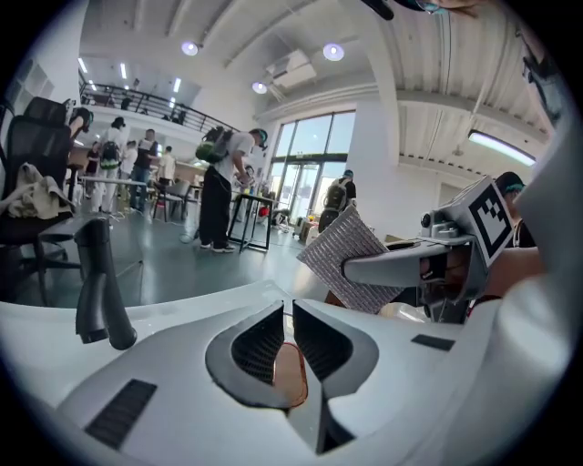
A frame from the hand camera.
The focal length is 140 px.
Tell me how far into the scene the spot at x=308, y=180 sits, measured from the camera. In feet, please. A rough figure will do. roughly 14 ft
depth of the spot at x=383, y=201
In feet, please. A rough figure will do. roughly 9 ft
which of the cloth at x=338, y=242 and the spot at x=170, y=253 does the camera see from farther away the spot at x=170, y=253
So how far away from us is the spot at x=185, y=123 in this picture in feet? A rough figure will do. roughly 11 ft
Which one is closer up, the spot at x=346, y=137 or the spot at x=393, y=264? the spot at x=393, y=264
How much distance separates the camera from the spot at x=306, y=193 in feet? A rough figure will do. roughly 14 ft
